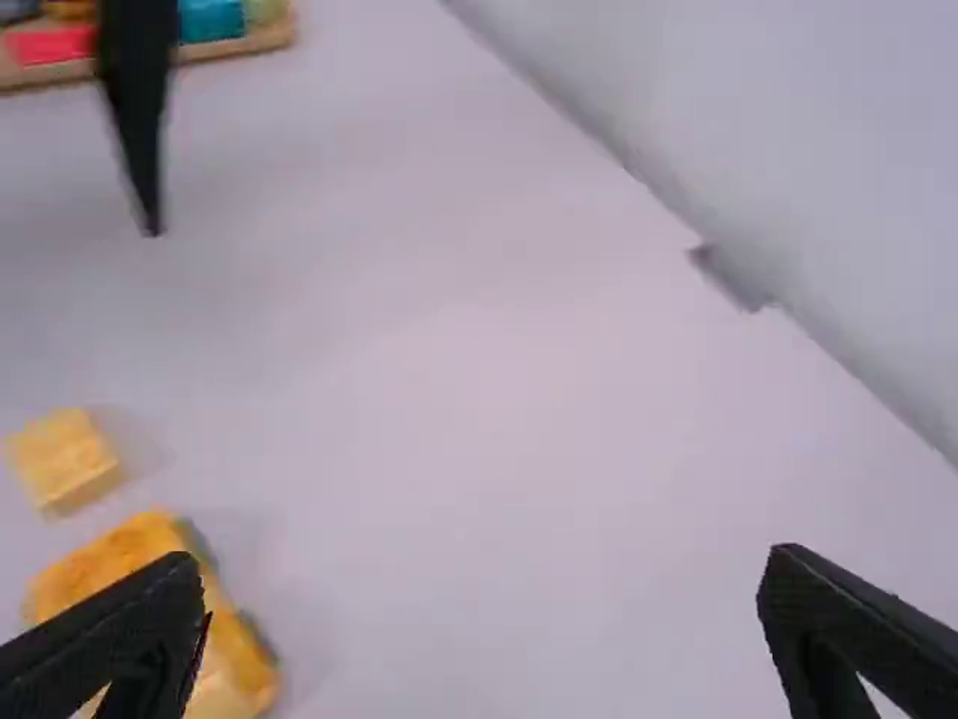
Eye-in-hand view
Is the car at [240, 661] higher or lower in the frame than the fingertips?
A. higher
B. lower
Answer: B
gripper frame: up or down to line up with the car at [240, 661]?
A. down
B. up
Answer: A
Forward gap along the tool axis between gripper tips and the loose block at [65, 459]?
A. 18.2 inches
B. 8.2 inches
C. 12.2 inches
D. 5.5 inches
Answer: D
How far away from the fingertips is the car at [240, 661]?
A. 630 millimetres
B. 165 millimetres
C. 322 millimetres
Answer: B
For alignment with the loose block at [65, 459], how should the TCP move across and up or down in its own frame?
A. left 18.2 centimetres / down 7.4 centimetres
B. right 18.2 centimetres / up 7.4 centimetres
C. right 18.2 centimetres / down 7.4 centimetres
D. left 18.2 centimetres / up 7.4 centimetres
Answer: A
